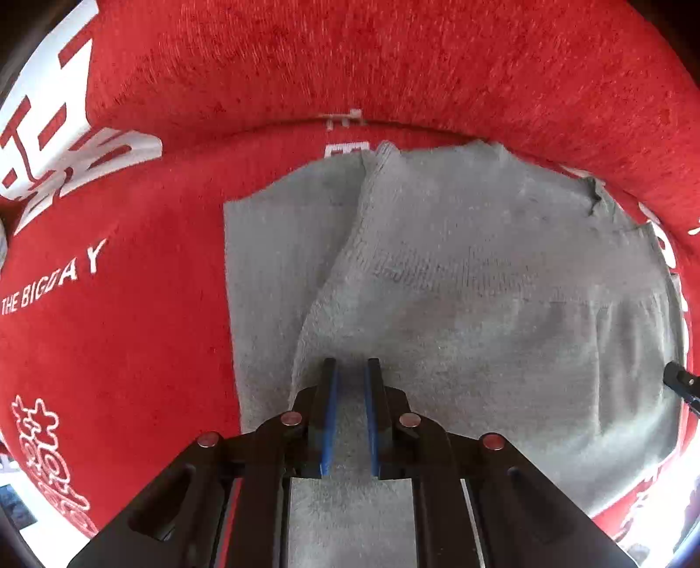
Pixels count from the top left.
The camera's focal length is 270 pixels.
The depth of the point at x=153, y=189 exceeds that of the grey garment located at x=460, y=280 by 0.025 m.
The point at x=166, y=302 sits 0.132 m from the camera.
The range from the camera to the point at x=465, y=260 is 0.130 m.
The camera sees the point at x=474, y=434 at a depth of 0.102 m.
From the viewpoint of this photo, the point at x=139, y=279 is 0.132 m away.
